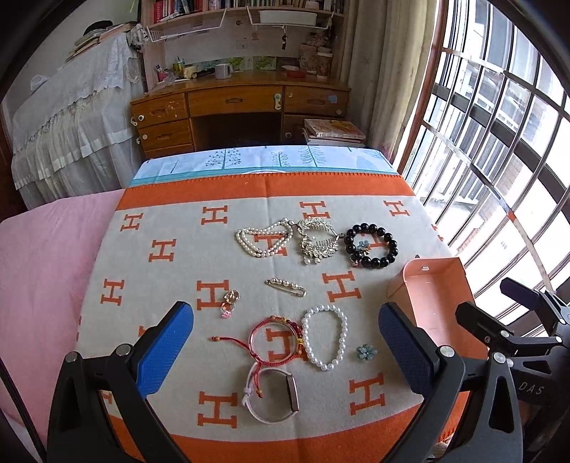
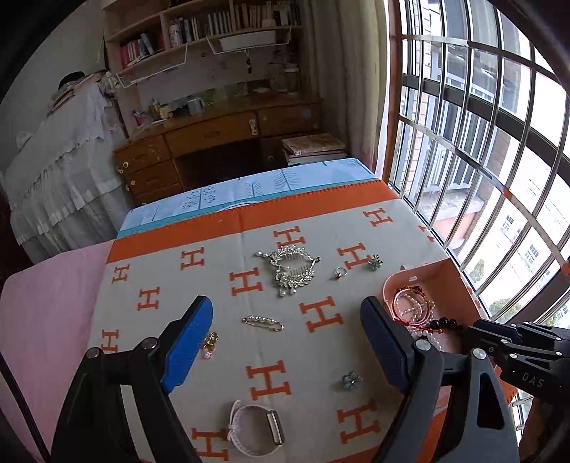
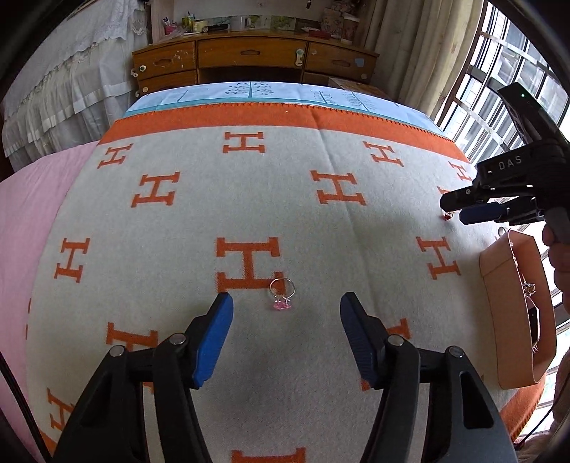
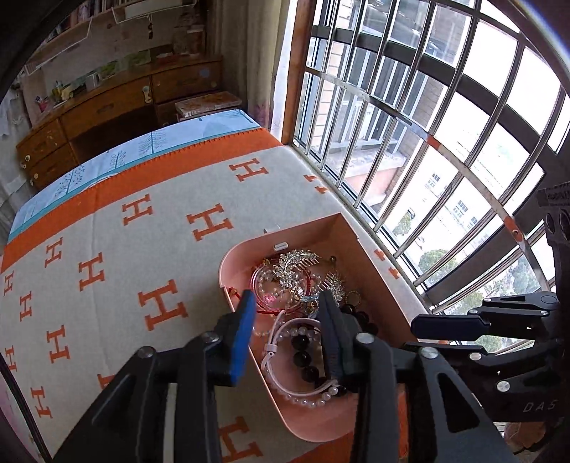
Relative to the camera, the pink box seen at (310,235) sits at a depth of 0.222 metres.
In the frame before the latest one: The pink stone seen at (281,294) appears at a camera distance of 0.140 metres.
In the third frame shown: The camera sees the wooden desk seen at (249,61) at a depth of 0.728 metres.
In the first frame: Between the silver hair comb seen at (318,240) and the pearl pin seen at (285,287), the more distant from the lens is the silver hair comb.
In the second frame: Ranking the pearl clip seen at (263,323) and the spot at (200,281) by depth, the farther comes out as the spot at (200,281).
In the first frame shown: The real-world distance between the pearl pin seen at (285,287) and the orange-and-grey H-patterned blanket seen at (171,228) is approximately 0.218 metres.
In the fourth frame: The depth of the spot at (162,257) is 0.218 metres.
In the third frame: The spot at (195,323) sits 0.083 metres from the camera.
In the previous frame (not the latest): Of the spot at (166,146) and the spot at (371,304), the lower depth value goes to the spot at (371,304).
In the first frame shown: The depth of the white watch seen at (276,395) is 0.199 metres.
